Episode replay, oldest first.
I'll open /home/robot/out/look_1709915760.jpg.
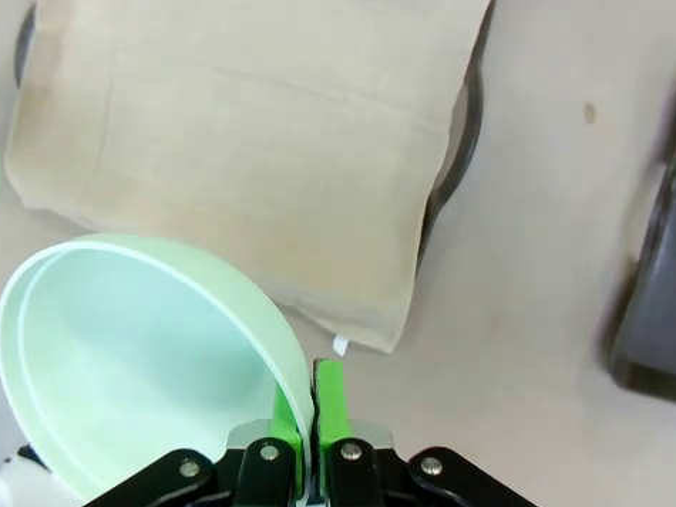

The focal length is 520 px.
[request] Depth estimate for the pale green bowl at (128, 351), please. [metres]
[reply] 0.161
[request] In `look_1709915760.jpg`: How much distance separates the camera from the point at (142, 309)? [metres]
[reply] 0.156
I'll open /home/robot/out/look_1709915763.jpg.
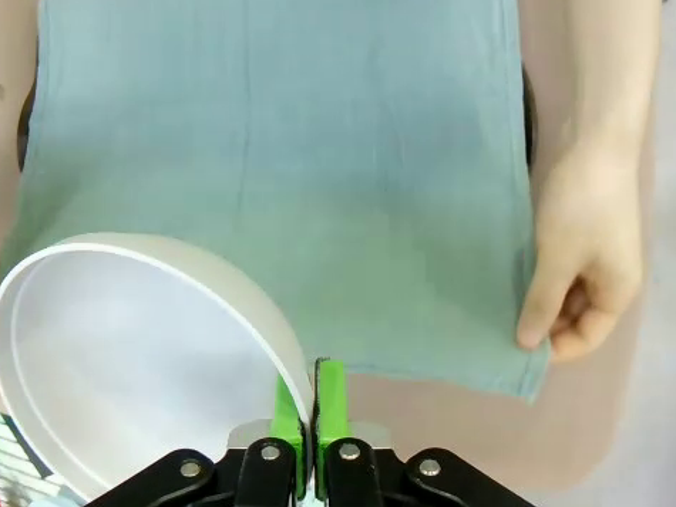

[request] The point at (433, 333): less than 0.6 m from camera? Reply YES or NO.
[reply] YES
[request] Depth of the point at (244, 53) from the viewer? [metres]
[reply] 0.377
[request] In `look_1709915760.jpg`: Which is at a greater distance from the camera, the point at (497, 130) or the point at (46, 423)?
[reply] point at (497, 130)
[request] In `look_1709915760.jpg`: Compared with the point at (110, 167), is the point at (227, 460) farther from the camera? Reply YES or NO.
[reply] NO
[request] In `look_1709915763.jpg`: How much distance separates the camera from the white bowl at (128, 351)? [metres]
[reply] 0.171
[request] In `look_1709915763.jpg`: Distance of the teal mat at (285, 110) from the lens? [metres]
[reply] 0.381
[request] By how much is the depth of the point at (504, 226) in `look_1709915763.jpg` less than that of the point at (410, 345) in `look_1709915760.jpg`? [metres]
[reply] 0.072
